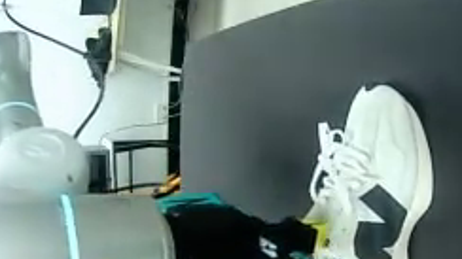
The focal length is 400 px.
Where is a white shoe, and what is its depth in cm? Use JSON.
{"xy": [372, 182], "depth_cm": 41.4}
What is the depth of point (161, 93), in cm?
329.9
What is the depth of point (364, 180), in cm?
41.4
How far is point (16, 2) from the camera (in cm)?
244.8
